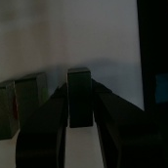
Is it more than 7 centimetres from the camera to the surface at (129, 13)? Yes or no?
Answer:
Yes.
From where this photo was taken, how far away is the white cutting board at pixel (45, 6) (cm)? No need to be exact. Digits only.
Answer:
16
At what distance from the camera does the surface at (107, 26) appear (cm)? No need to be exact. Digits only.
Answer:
16
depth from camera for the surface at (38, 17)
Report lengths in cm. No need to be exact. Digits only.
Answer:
16
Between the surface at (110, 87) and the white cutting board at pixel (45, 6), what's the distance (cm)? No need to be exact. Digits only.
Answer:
10
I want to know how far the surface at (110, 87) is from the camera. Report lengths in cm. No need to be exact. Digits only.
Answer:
17
